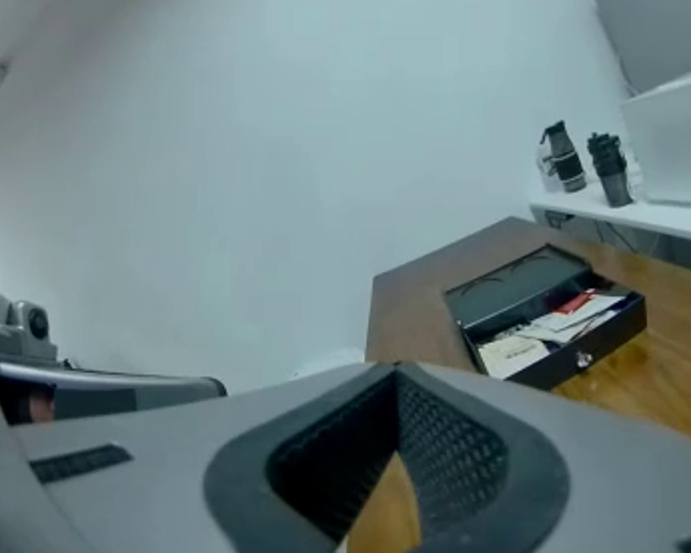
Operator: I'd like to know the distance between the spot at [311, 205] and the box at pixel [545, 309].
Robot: 89.0 centimetres
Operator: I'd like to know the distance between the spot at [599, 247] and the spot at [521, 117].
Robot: 67.0 centimetres
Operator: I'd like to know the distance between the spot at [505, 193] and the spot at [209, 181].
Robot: 116.8 centimetres
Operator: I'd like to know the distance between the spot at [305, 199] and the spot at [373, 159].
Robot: 29.6 centimetres
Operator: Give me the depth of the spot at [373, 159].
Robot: 103.6 centimetres
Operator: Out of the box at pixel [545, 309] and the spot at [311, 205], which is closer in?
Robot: the box at pixel [545, 309]
